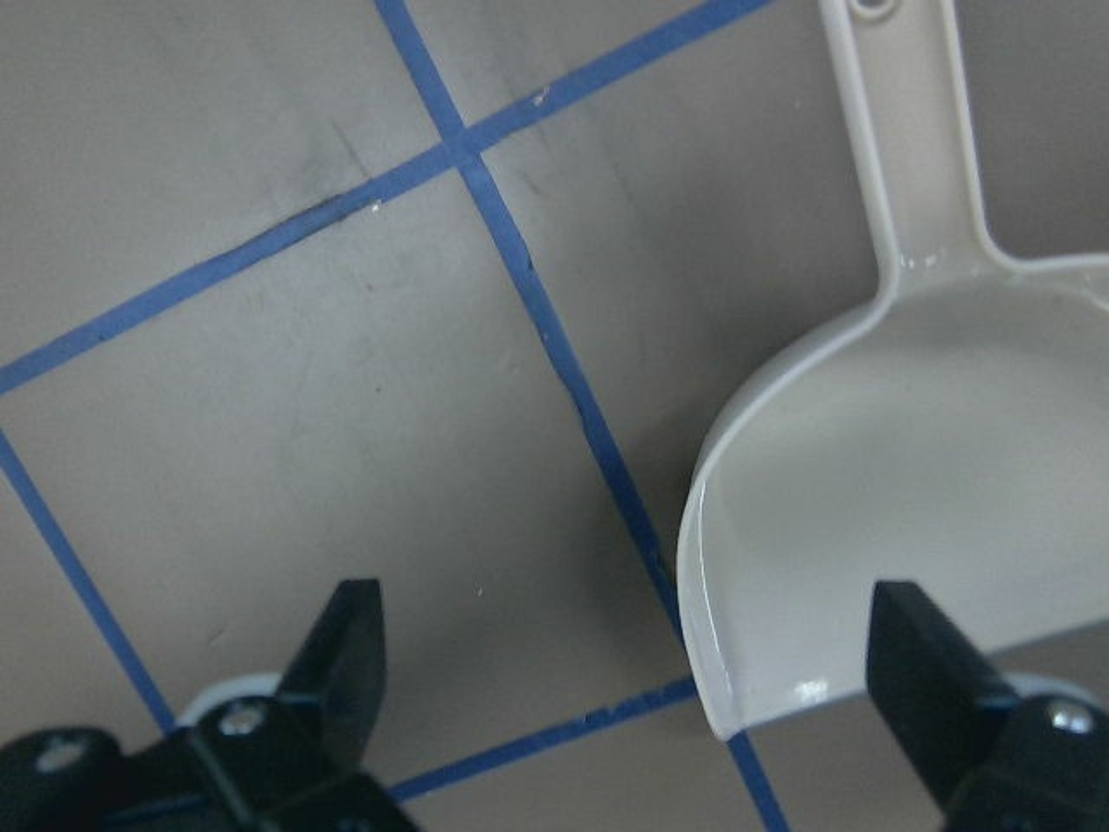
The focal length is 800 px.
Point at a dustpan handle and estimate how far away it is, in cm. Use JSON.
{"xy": [894, 47], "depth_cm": 29.5}
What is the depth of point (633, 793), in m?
0.354
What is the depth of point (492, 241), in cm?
31.6
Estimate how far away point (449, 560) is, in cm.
34.0
